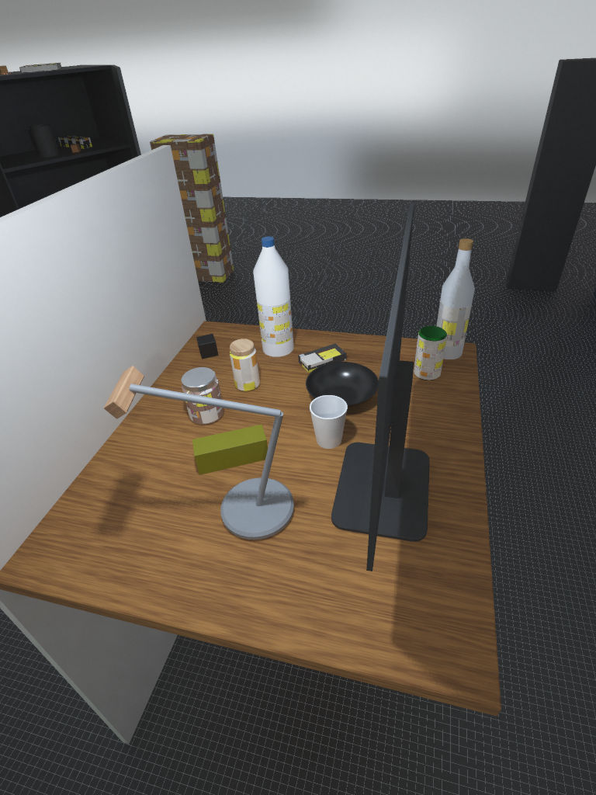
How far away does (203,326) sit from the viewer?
1.432 metres

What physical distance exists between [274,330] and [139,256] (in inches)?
14.62

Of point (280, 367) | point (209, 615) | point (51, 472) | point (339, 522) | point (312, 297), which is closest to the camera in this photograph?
point (209, 615)

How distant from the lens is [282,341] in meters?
1.250

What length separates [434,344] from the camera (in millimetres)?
1084

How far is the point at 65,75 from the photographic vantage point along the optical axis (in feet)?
6.806

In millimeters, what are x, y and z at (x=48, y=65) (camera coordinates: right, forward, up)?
(-978, 1819, 1300)

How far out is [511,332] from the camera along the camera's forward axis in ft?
9.403

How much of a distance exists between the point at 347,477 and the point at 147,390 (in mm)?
423

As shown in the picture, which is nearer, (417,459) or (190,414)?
(417,459)

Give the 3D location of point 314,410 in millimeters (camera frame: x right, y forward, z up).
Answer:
(35, 978, -27)

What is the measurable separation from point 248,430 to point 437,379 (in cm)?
50.2

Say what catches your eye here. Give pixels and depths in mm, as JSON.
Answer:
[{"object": "box", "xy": [321, 357], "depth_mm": 1220}, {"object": "monitor", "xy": [358, 456], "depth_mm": 951}]

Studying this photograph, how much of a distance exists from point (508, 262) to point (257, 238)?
87.61 inches

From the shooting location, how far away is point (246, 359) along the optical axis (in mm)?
1097

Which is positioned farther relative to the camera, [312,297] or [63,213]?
[312,297]

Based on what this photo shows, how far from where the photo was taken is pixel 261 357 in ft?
4.193

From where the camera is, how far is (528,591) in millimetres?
1583
